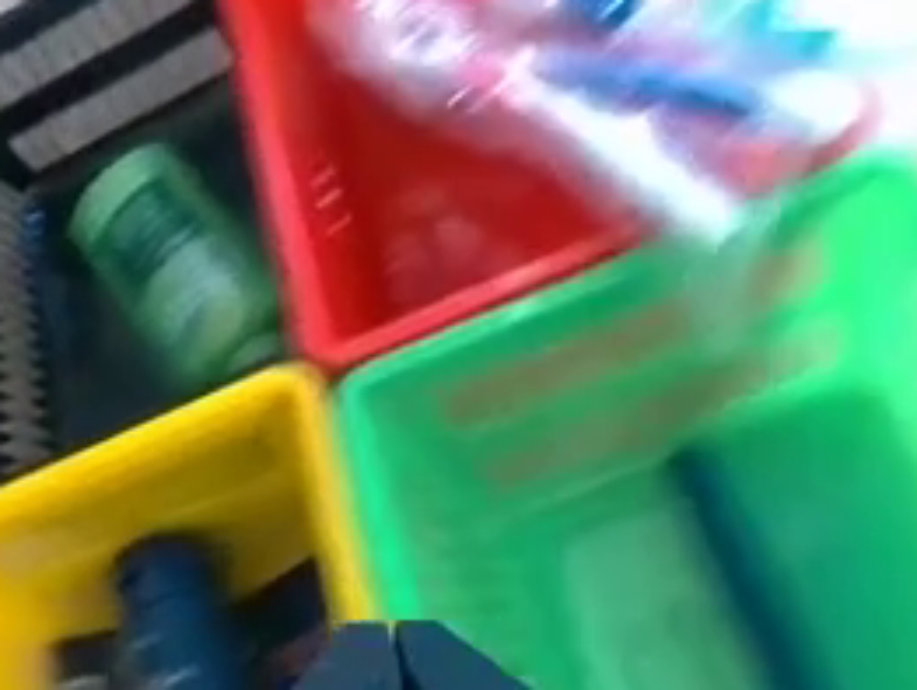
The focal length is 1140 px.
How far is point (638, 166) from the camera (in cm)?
20.3
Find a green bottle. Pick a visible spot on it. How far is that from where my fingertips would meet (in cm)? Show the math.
Where the fingertips would meet: pixel (409, 659), depth ≈ 10.9 cm
Green bottle: pixel (176, 257), depth ≈ 30.2 cm
Ahead = object depth - fingertip depth = 30.2 - 10.9 = 19.3 cm
Right of the fingertips ≈ -4.3 cm
Down from the fingertips ≈ -7.4 cm
Distance = sqrt(ahead^2 + right^2 + down^2) = sqrt(19.3^2 + (-4.3)^2 + (-7.4)^2) = 21.1 cm
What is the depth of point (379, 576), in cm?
20.9
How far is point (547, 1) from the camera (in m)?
0.25
